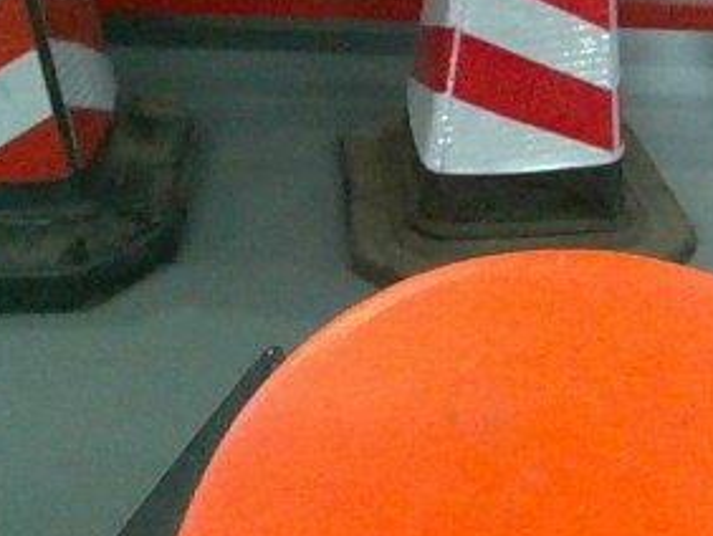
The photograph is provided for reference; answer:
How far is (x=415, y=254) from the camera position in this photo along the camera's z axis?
101.8 centimetres

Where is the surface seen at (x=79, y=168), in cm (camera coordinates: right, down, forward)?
(-27.1, -10.0, 101.1)

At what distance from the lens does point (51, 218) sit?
1.019 meters

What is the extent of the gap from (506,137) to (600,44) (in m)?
0.129

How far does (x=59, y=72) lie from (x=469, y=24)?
38.8cm

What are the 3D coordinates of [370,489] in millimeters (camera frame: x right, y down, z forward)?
(1, 18, 85)

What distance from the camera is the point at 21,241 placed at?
100.0cm

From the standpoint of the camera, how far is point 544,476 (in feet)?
0.266

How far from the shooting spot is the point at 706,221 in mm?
1108

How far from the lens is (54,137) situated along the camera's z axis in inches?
38.74

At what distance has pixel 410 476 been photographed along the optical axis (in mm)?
84

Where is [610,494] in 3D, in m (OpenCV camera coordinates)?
(0.020, 0.018, 0.080)

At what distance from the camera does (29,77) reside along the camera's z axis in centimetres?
95.2

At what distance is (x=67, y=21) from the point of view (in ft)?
3.236
